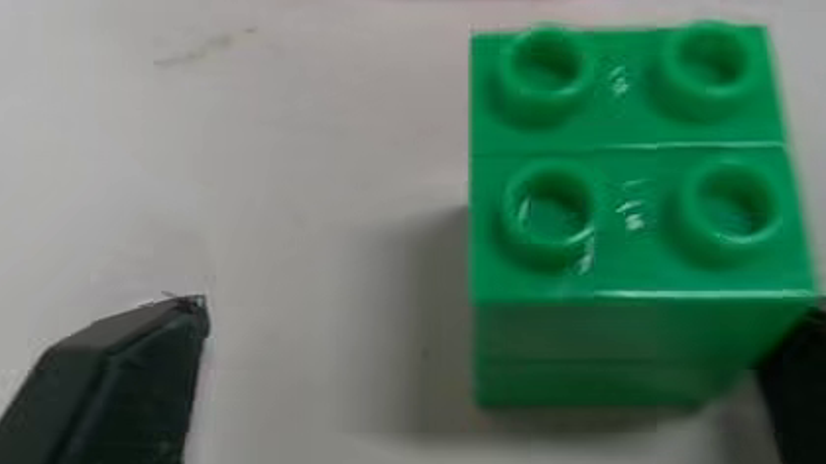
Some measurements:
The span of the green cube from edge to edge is 32 mm.
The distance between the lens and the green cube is 74 mm.
